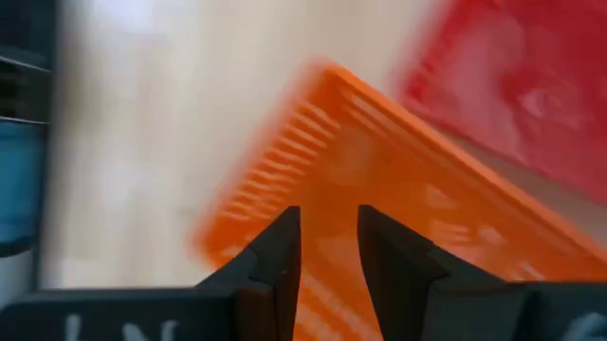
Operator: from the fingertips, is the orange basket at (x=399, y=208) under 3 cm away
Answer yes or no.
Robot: No.
